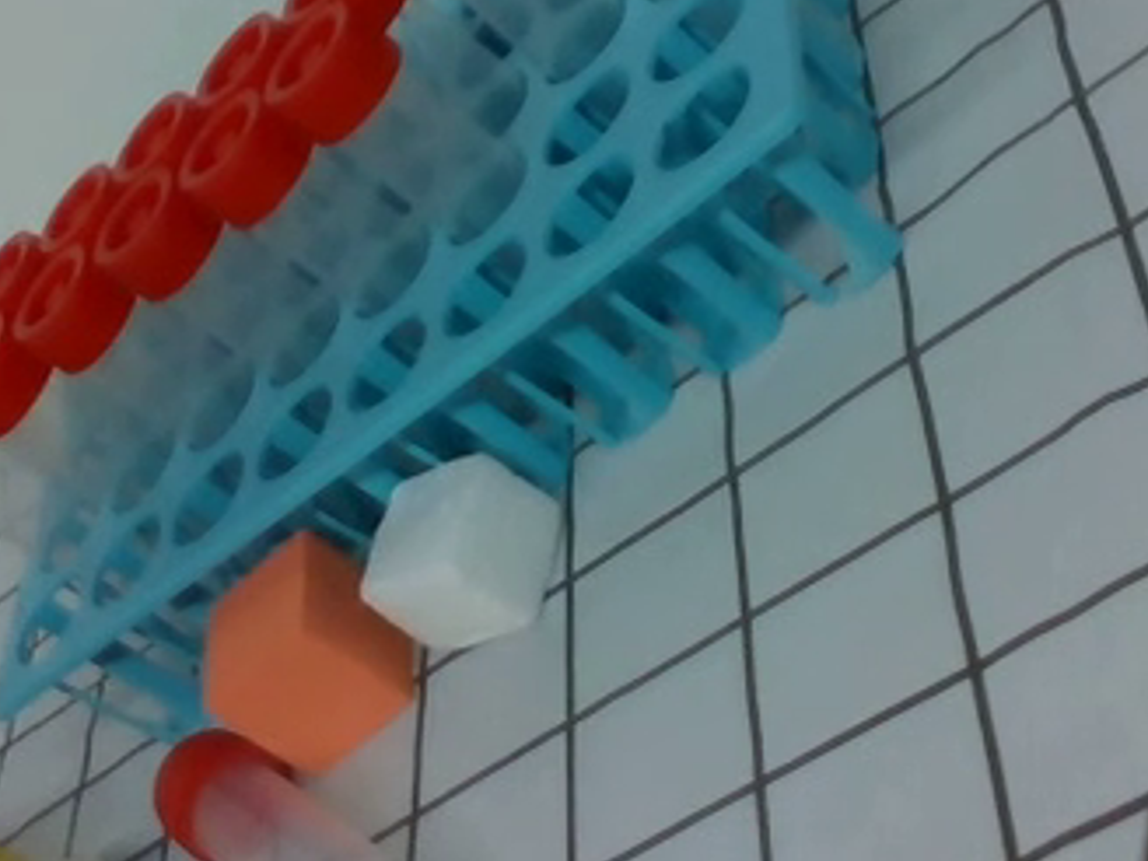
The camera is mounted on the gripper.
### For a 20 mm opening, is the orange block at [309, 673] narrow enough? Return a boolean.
false

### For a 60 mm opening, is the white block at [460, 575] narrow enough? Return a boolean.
true

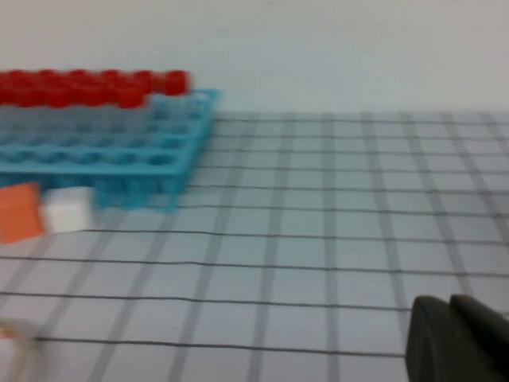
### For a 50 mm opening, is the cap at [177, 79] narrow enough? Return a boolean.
true

